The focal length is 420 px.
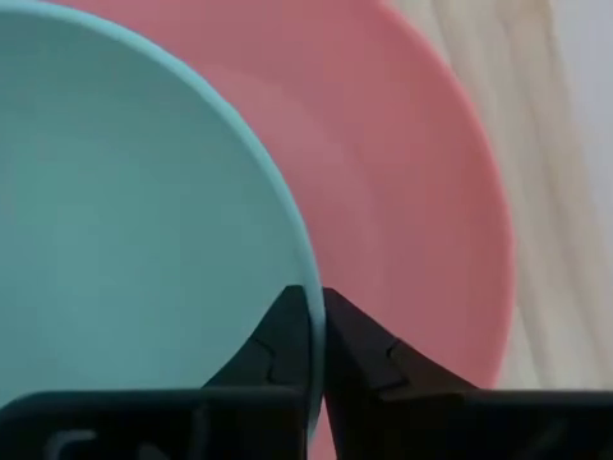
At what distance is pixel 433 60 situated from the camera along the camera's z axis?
0.443 feet

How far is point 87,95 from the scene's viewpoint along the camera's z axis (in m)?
0.10

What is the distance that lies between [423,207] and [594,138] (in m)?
0.06

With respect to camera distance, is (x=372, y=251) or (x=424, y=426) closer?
(x=424, y=426)

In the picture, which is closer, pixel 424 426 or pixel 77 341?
pixel 424 426

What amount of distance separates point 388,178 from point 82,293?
4.12 inches

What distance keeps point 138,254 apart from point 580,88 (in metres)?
0.15

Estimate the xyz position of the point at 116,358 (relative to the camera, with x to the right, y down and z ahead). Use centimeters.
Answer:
(-5.9, 4.0, 12.3)

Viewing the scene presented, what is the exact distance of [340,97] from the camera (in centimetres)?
14.0

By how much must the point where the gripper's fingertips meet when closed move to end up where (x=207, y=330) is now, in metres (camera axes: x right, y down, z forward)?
(-0.032, 0.010, 0.009)

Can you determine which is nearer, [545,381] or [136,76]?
[136,76]

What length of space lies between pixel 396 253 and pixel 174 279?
74 millimetres

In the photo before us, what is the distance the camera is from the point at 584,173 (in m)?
0.15

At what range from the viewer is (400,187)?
0.14 meters

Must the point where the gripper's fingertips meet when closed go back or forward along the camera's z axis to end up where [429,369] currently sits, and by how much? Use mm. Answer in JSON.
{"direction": "back", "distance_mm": 43}

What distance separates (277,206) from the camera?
0.330 feet

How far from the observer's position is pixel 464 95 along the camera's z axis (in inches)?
5.36

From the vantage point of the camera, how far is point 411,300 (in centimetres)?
14.3

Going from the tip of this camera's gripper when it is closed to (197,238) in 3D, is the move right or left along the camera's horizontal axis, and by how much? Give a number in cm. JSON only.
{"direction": "left", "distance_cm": 3.4}

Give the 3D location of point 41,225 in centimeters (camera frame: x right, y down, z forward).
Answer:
(-7.9, -0.1, 11.7)

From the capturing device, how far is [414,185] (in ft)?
0.46

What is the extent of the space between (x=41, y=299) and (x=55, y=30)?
0.256ft

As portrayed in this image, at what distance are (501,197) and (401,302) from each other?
0.05m

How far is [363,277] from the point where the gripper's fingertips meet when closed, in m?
0.04

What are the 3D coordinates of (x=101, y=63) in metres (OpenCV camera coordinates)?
(-0.050, -0.040, 0.097)

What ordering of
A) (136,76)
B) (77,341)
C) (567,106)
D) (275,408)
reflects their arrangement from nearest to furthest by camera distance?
(275,408) < (136,76) < (77,341) < (567,106)

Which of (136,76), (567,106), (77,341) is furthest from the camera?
(567,106)
